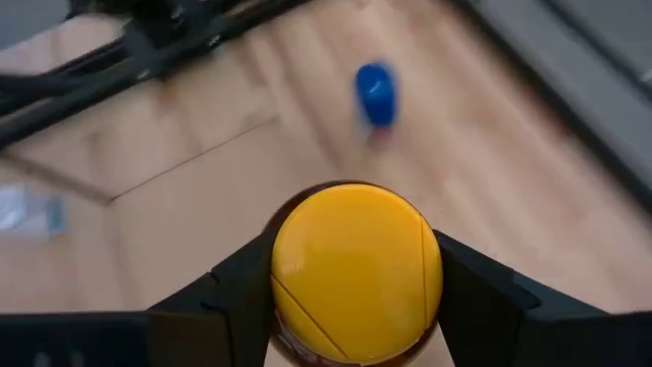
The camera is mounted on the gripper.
Prompt: If the gripper always grabs whichever remaining object is closest to the camera, would it grab the round yellow cap at column 359, row 278 earlier than the blue cap at column 374, row 81?
a: no b: yes
Response: b

Prompt: If the blue cap at column 374, row 81 were put where the round yellow cap at column 359, row 278 is and the round yellow cap at column 359, row 278 where the blue cap at column 374, row 81 is, would the round yellow cap at column 359, row 278 be moving toward the camera?
a: no b: yes
Response: a

